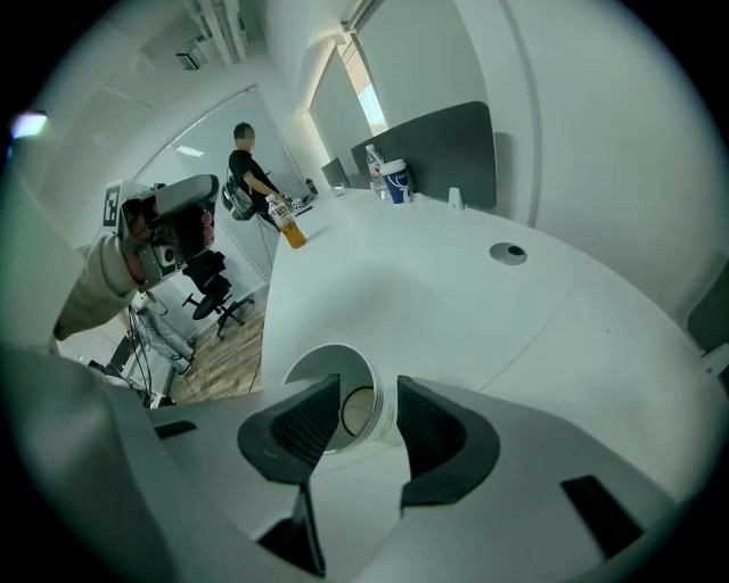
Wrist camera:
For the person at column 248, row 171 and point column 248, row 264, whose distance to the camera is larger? Point column 248, row 264
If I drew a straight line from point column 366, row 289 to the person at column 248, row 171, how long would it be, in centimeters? About 164.4 cm
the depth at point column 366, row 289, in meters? About 0.315 m
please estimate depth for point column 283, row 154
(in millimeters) About 1585 mm
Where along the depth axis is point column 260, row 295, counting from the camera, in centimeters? About 217.6 cm
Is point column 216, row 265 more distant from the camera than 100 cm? Yes
